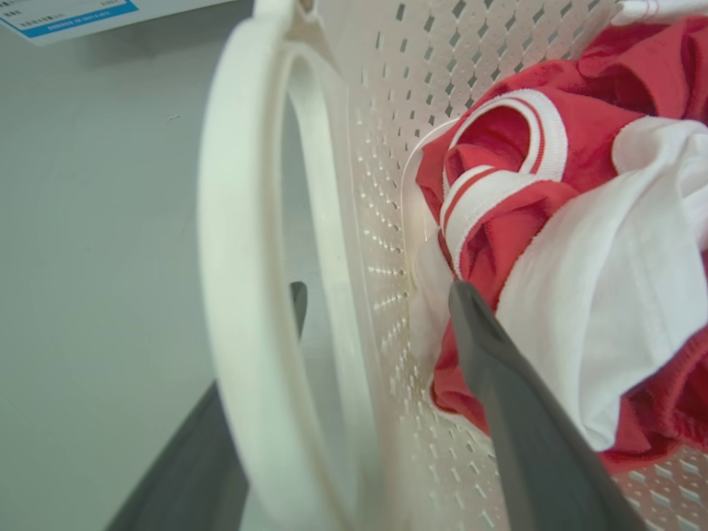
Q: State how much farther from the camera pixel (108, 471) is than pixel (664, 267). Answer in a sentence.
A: Pixel (108, 471) sits deeper in the scene than pixel (664, 267), by 12.9 cm.
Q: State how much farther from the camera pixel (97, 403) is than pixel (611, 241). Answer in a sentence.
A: Pixel (97, 403) sits deeper in the scene than pixel (611, 241), by 12.6 cm.
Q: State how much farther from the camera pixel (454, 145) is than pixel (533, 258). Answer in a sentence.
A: Pixel (454, 145) sits deeper in the scene than pixel (533, 258), by 2.9 cm.
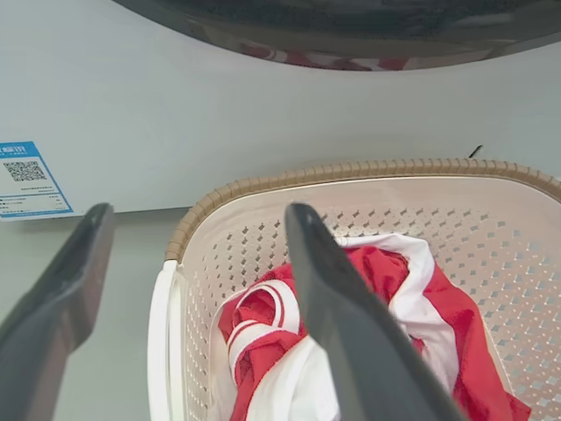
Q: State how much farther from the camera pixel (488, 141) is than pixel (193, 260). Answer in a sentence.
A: Pixel (488, 141) sits deeper in the scene than pixel (193, 260), by 12.0 cm.
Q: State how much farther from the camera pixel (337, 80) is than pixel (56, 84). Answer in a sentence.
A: Pixel (337, 80) sits deeper in the scene than pixel (56, 84), by 4.3 cm.
